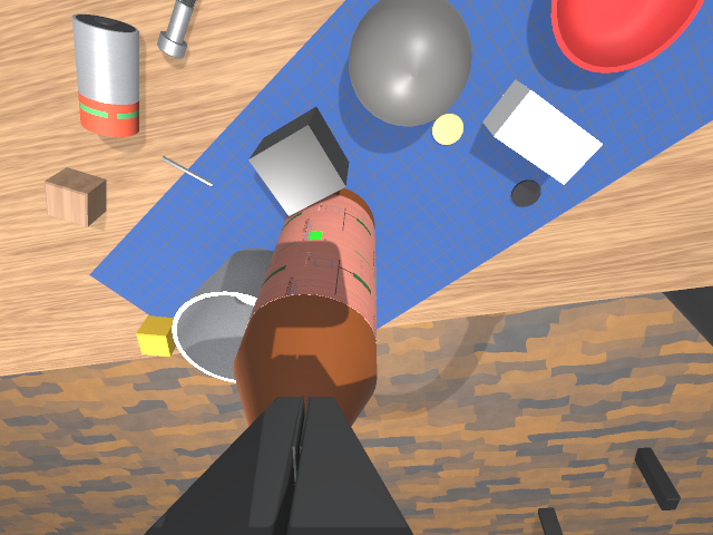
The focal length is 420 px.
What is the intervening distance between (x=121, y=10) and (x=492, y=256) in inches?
11.92

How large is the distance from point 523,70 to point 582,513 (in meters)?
2.458

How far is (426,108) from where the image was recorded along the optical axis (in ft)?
0.710

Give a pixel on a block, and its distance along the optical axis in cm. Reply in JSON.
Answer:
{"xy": [301, 162], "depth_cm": 25.2}

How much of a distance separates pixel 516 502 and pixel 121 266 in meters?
2.237

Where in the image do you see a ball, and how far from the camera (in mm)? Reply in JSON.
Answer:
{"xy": [410, 60], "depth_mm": 199}

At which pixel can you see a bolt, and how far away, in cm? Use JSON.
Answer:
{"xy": [176, 29], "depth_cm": 24.3}

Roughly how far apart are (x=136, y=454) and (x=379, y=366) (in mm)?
1238

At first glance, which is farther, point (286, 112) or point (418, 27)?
point (286, 112)

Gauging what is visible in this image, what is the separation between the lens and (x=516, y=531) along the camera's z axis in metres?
2.183

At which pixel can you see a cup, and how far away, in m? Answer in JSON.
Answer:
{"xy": [221, 315], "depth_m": 0.344}

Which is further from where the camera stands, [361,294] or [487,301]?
[487,301]

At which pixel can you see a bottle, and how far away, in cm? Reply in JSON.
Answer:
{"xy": [315, 312], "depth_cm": 19.0}

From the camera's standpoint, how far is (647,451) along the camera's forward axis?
5.639ft

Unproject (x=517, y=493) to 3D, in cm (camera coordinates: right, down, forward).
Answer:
(76.1, 106.7, 197.1)

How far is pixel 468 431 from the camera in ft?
5.624

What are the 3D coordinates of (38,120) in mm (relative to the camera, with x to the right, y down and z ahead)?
(-220, -101, 288)

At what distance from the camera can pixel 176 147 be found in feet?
0.970

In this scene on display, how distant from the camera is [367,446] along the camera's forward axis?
1794mm

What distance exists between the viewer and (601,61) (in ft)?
0.791

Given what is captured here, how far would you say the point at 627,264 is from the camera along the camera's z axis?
340 mm

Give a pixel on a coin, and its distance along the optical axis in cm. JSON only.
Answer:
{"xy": [447, 128], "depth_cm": 27.9}

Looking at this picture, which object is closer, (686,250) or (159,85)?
(159,85)
